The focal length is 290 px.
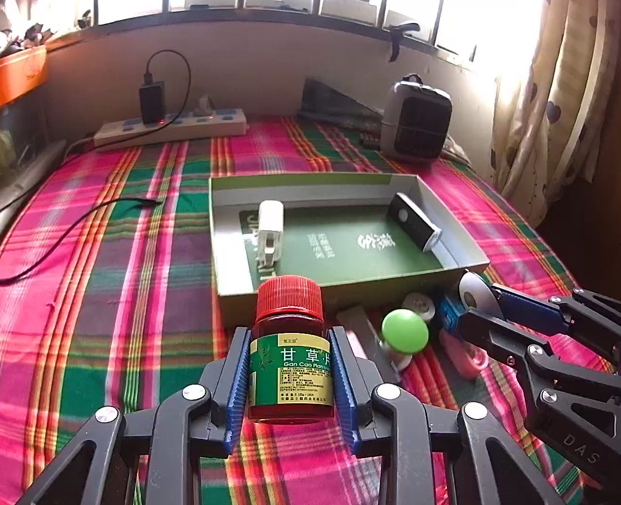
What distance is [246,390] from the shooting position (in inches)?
3.68

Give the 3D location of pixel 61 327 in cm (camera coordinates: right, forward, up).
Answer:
(-19.0, 16.1, -5.7)

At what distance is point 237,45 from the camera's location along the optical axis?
0.429 metres

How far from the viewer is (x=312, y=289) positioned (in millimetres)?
120

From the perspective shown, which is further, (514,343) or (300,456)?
(300,456)

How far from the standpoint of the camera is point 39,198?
26.3 cm

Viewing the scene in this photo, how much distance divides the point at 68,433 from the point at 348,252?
270 millimetres

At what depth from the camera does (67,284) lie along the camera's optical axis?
0.620ft

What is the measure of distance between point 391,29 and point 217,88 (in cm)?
38.0

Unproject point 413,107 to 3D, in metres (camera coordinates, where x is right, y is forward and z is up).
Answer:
(0.162, 0.397, 0.223)

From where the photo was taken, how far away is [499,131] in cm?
53.3

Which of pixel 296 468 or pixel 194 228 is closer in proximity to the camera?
pixel 296 468

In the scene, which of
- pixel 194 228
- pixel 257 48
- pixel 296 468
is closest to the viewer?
pixel 296 468

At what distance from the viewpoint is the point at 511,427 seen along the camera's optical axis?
160 millimetres

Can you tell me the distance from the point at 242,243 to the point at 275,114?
0.395m

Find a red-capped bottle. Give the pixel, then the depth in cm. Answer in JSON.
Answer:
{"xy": [290, 356], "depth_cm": 9.6}

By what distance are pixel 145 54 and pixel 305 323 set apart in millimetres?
557

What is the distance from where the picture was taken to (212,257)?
0.240m
